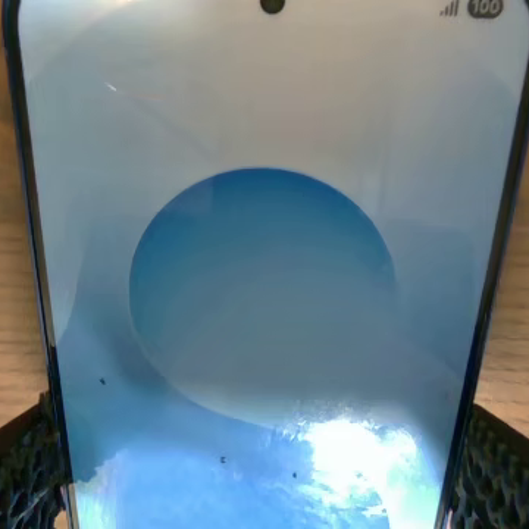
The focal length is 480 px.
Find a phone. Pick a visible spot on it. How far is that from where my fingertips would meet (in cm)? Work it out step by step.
Where the fingertips would meet: at (256, 434), depth ≈ 9.5 cm
Phone: at (272, 141), depth ≈ 7.3 cm
Ahead = object depth - fingertip depth = 7.3 - 9.5 = -2.2 cm
Right of the fingertips ≈ 0.3 cm
Down from the fingertips ≈ -5.3 cm
Distance = sqrt(ahead^2 + right^2 + down^2) = sqrt((-2.2)^2 + 0.3^2 + (-5.3)^2) = 5.7 cm
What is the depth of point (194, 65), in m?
0.07
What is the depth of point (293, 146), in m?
0.07
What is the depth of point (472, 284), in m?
0.08
